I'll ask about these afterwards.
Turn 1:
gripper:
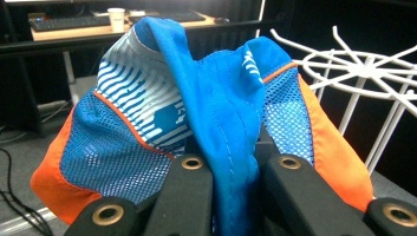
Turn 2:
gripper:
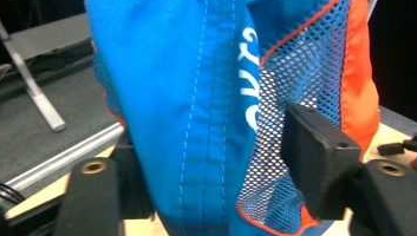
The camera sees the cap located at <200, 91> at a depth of 0.10 meters.
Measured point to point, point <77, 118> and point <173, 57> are 1.53 meters apart.
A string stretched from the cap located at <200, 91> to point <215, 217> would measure 0.05 meters.
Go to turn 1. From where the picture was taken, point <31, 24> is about 1.15 meters away.
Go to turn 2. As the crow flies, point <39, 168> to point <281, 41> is 1.38 meters.
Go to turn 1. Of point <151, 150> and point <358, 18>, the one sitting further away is point <358, 18>.
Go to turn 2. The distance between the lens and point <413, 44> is 1.13 meters.
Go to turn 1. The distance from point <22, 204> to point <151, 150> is 1.47 meters.
